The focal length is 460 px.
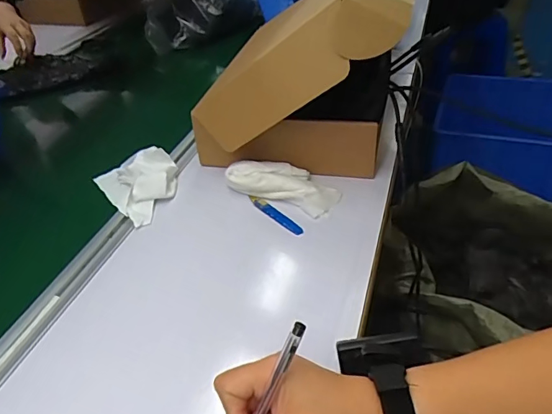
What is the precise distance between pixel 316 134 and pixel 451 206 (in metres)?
0.487

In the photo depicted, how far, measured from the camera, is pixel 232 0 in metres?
1.091

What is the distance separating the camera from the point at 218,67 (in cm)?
117.0

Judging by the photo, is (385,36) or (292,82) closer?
(385,36)

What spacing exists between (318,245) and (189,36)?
0.733m

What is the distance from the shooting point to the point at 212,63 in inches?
45.41

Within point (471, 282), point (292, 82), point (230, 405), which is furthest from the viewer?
point (471, 282)

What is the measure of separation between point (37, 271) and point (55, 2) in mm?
789

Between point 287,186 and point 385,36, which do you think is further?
point 287,186

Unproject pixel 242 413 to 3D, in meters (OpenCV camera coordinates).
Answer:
(-0.024, 0.145, 0.326)

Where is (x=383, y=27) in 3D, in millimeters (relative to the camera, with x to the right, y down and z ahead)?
(116, -195, 495)

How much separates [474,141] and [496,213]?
0.478 metres

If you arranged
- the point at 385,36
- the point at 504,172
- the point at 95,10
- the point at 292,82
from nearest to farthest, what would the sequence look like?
the point at 385,36
the point at 292,82
the point at 95,10
the point at 504,172

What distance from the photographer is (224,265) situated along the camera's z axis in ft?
1.852

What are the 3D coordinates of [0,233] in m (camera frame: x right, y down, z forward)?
(-0.510, 0.049, 0.853)

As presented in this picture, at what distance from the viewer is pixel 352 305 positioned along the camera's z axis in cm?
55.9

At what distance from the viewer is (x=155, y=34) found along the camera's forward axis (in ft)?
3.539

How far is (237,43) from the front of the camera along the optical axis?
117.2 centimetres

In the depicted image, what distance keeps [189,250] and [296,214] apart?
0.140m

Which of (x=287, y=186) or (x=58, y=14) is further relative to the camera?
(x=58, y=14)

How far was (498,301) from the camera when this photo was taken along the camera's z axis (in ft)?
2.598

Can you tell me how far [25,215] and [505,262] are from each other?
2.996ft

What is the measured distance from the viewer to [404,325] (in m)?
0.780
